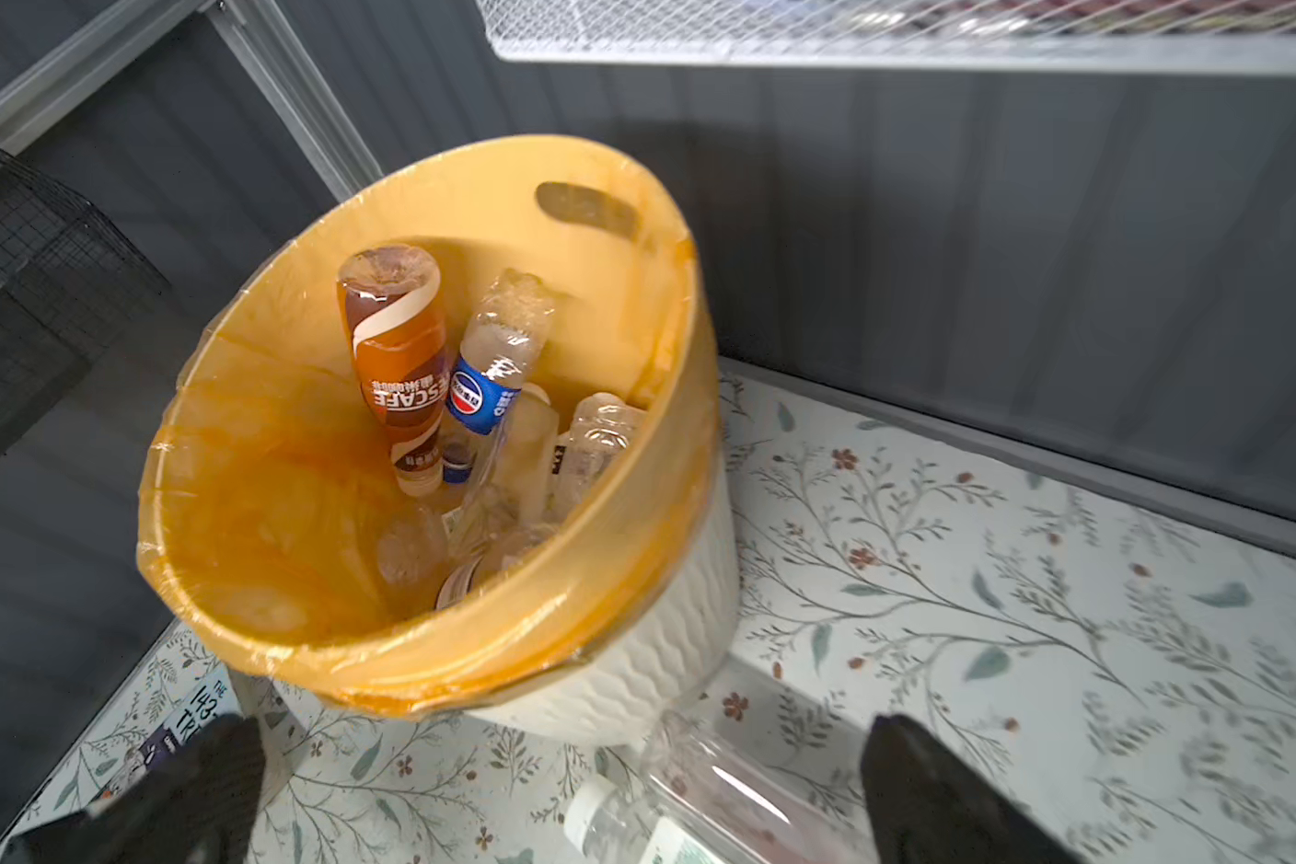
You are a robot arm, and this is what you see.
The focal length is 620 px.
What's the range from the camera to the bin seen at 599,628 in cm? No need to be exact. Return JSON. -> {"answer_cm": 24}
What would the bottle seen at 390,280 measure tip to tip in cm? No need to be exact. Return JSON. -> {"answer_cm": 15}
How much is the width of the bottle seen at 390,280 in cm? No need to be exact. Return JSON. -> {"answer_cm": 5}
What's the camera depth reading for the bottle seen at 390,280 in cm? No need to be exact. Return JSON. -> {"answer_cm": 35}
